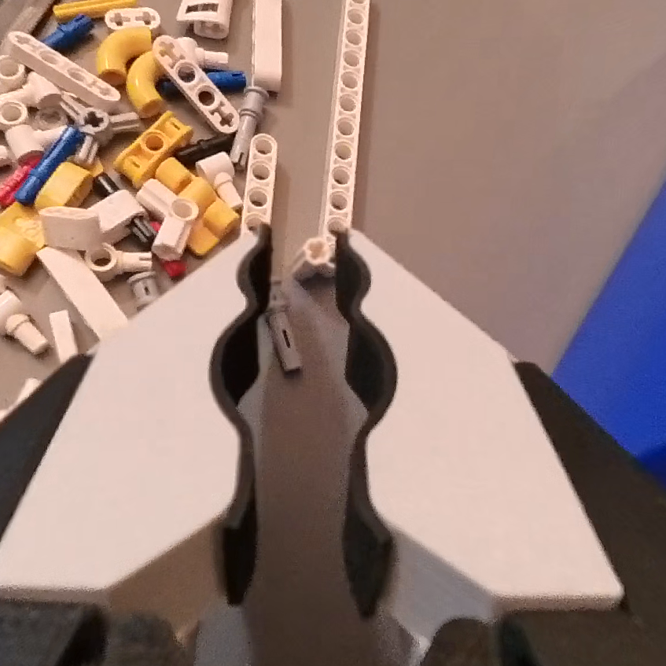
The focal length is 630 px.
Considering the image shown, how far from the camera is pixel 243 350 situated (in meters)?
0.10

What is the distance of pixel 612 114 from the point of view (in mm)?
214

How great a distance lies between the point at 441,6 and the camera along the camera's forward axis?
208mm

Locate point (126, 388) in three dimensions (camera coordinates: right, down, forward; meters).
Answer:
(-0.029, 0.007, 0.088)

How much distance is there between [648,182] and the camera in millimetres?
209

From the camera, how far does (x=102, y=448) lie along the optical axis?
0.08 metres

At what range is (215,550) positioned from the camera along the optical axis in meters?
0.07

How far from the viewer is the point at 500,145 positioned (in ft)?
0.65

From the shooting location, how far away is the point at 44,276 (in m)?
0.15

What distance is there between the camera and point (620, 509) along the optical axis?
75mm
